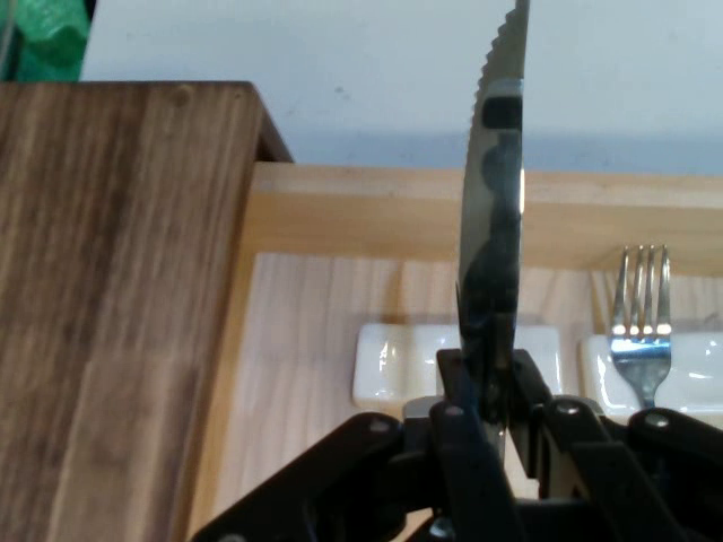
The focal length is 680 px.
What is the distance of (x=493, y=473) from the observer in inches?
4.24

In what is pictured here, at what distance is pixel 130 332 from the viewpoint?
0.928ft

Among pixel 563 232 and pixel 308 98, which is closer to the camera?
pixel 563 232

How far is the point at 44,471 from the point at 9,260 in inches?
3.72

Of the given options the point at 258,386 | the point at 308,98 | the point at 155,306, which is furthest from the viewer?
the point at 308,98

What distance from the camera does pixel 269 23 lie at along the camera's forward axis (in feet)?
1.629

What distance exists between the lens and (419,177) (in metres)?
0.311

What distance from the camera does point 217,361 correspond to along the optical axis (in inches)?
11.18

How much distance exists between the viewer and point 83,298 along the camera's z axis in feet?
0.955

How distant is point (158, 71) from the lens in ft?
1.627

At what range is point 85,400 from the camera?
10.88 inches

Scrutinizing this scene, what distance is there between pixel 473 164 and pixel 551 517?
8.2 cm

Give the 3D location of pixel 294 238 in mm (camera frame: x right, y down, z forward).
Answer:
(-37, -17, 376)

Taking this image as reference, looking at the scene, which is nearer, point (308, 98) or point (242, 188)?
point (242, 188)

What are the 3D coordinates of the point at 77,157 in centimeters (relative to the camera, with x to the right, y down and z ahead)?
(-13.0, -5.2, 31.5)

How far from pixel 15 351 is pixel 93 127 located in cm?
10.7

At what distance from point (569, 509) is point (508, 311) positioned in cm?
6.6
